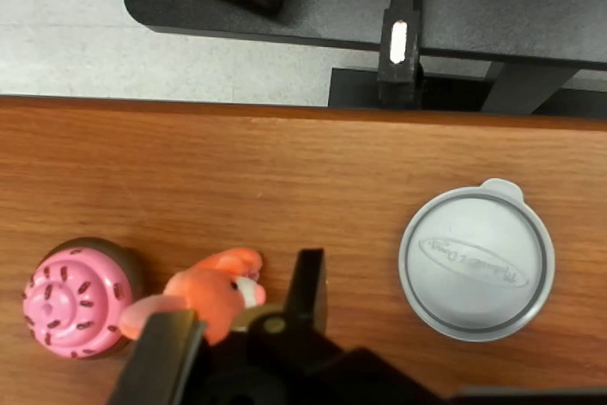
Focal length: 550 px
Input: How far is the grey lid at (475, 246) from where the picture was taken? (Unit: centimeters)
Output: roughly 25.1 centimeters
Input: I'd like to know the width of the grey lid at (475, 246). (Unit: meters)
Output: roughly 0.068 meters
